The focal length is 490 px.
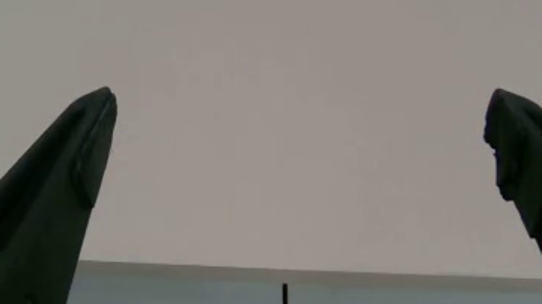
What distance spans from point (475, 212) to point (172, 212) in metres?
0.212

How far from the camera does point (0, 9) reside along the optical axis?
0.539 metres

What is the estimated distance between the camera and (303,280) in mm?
329

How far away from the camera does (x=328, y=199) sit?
358 mm

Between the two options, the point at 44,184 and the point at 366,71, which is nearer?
the point at 44,184

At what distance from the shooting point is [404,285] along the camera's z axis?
0.326m

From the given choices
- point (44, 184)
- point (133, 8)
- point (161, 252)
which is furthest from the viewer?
point (133, 8)

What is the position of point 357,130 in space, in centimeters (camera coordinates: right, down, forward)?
(7.1, -1.8, 40.3)

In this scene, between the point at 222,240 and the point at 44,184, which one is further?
the point at 222,240

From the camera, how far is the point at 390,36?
1.607 ft

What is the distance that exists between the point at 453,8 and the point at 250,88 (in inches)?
9.98

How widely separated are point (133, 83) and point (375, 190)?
0.237 m

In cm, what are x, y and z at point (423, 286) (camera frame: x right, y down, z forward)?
(9.9, 8.7, 32.8)

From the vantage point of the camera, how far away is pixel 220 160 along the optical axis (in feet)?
1.262

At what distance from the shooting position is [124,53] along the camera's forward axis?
478 mm

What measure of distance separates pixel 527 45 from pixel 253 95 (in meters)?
0.276

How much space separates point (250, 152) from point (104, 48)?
8.08 inches

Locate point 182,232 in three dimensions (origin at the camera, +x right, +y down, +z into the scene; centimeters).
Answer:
(-6.0, 5.5, 34.4)

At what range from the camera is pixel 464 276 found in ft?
1.043

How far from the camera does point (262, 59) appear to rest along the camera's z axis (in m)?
0.468

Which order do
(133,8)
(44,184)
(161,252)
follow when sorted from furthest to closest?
(133,8) → (161,252) → (44,184)

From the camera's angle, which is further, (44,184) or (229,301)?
(229,301)

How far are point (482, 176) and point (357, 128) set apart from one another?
10.1 centimetres
